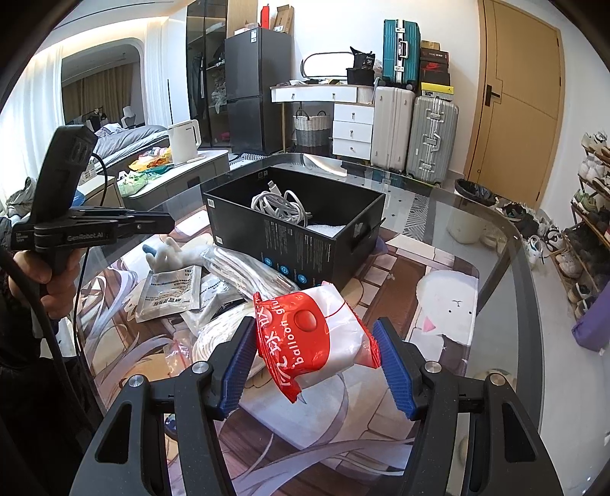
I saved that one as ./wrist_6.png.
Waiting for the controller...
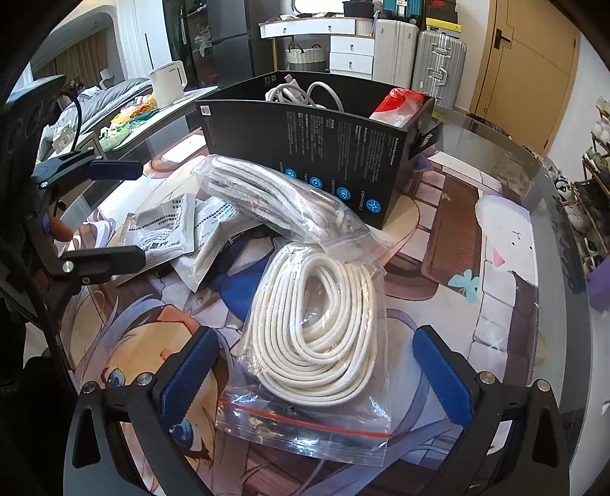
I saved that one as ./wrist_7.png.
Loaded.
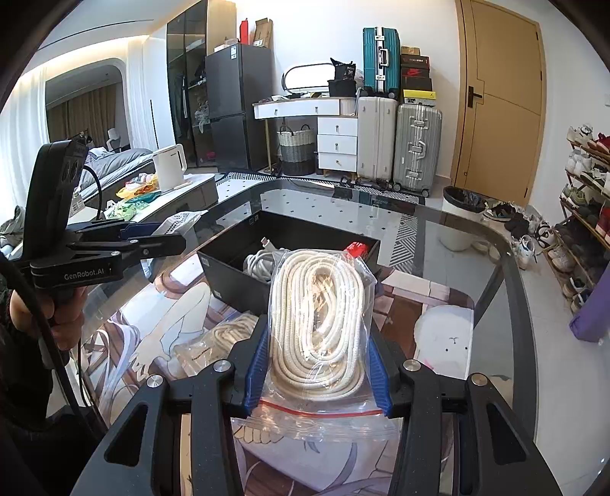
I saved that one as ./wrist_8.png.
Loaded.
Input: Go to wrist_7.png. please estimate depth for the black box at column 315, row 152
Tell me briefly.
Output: Around 133 millimetres.
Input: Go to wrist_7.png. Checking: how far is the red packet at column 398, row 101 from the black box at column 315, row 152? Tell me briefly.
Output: Straight line: 71 millimetres.
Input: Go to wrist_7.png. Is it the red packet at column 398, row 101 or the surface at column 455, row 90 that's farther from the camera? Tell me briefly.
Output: It would be the surface at column 455, row 90.
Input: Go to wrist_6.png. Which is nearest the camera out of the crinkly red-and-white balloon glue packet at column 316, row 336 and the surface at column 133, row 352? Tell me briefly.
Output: It's the crinkly red-and-white balloon glue packet at column 316, row 336.
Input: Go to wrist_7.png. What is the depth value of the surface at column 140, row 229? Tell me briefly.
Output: Depth: 144 millimetres.
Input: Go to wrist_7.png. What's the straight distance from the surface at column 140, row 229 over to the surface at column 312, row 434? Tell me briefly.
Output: Best guess: 182 millimetres.
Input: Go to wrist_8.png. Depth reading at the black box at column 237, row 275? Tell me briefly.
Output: Roughly 217 millimetres from the viewpoint.
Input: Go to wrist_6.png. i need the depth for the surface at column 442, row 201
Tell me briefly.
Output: The camera is 477 millimetres from the surface at column 442, row 201.
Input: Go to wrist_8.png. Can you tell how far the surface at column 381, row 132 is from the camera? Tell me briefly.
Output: It's roughly 1536 millimetres from the lens.
